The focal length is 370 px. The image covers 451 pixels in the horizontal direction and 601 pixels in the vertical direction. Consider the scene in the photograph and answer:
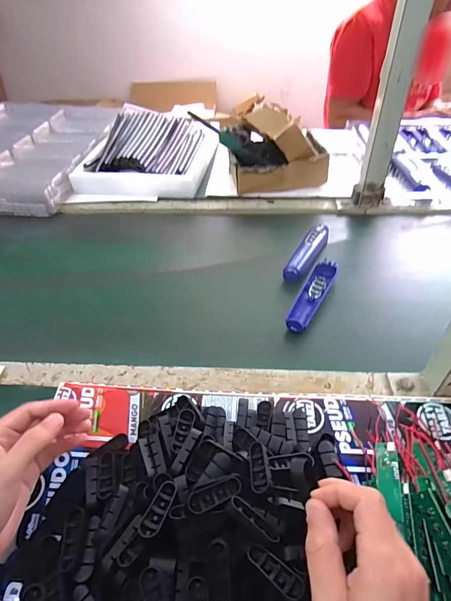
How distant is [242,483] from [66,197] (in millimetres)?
746

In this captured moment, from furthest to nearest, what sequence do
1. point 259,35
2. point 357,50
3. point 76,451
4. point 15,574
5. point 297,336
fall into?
point 259,35 → point 357,50 → point 297,336 → point 76,451 → point 15,574

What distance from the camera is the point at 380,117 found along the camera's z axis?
64.0 centimetres

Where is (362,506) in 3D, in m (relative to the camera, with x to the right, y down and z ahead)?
(0.089, 0.133, 0.236)

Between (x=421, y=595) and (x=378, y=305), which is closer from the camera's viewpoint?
(x=421, y=595)

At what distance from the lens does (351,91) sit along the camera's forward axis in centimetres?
115.1

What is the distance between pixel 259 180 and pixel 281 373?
1.500 feet

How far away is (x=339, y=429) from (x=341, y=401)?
0.119 ft

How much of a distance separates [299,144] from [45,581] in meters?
0.78

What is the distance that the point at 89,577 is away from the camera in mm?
301

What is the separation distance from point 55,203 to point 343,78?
37.80 inches

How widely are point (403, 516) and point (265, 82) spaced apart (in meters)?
2.47

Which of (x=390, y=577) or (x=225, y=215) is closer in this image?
(x=390, y=577)

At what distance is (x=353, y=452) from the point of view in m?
0.39

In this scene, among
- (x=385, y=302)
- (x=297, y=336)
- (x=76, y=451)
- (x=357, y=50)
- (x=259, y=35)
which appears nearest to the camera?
(x=76, y=451)

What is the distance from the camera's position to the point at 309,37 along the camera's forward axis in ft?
6.76

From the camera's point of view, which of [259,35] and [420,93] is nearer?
[420,93]

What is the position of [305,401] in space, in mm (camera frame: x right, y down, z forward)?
(94, 119, 430)

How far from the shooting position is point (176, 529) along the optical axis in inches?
11.96

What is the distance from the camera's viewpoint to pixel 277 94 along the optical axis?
225.7 centimetres

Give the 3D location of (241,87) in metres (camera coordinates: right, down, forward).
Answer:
(0.097, -1.332, 2.282)

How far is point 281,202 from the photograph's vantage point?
78.5 centimetres

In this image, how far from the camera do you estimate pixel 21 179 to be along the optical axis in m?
0.93
